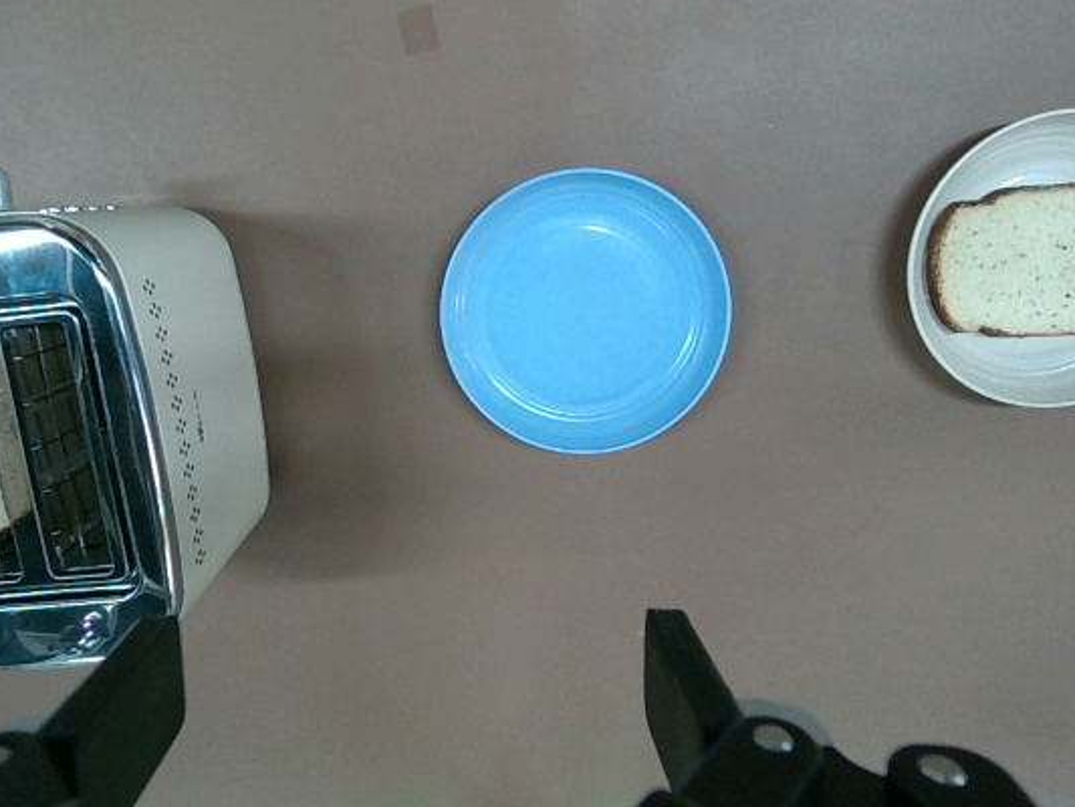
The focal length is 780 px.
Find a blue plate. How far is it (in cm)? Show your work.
Location: (585, 303)
Endpoints: (440, 311), (731, 311)
Apparent span = 731 - 440 = 291 px
True span ≈ 20.1 cm
Depth = focal length · true span / apparent span = 780 · 20.1 / 291 = 53.9 cm
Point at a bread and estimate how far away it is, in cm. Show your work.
Location: (1019, 253)
Endpoints: (1017, 188), (1017, 335)
Apparent span = 335 - 188 = 147 px
True span ≈ 9.9 cm
Depth = focal length · true span / apparent span = 780 · 9.9 / 147 = 52.5 cm
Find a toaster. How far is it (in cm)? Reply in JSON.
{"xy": [105, 313], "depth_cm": 39.3}
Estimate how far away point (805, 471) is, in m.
0.573
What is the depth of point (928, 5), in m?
0.513
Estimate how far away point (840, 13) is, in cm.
51.7
